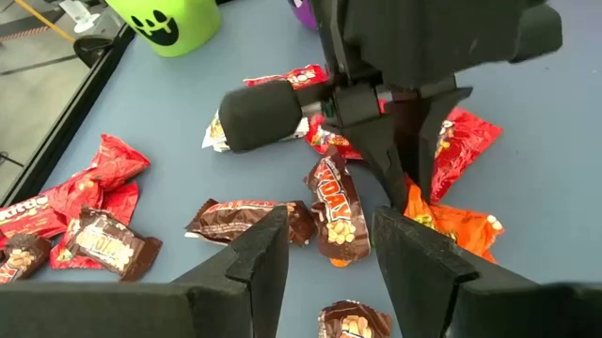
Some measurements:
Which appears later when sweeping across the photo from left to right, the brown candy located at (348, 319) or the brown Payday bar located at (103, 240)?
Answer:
the brown candy
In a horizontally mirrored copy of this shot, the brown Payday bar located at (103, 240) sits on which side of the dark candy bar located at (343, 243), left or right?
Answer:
right
